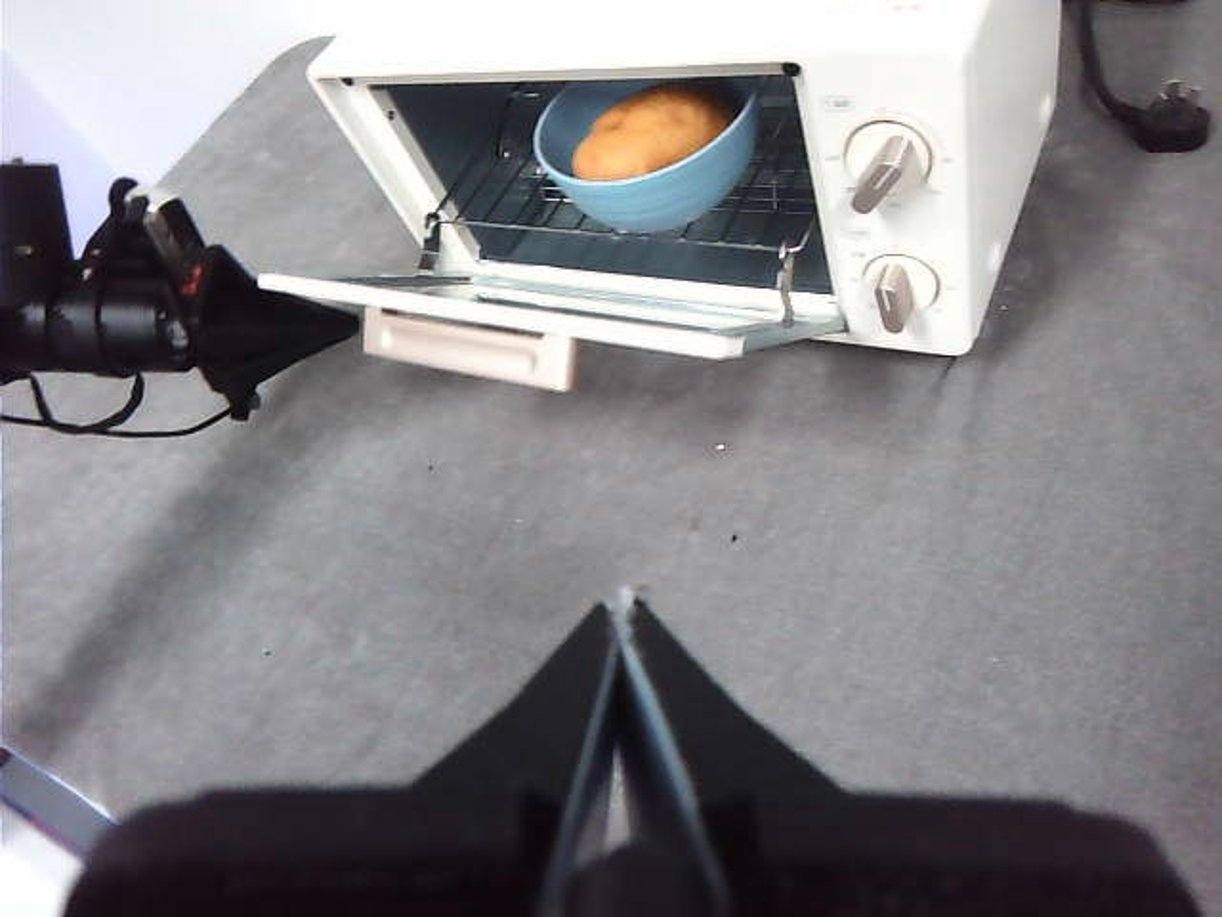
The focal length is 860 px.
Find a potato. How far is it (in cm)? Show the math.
Pixel: (650, 130)
Opposite edges: (571, 160), (723, 103)
Apparent size = sqrt((723 - 571)^2 + (160 - 103)^2) = 162 px
Physical size: about 8.6 cm
Depth = focal length * physical size / apparent size = 860 * 8.6 / 162 = 45.7 cm
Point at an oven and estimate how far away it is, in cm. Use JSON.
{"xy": [955, 172], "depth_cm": 36.4}
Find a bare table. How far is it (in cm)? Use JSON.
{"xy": [917, 537], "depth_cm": 43.4}
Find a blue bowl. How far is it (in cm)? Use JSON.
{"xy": [648, 170], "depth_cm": 43.4}
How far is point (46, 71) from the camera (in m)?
1.221
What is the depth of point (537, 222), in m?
0.555
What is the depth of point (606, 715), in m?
0.103
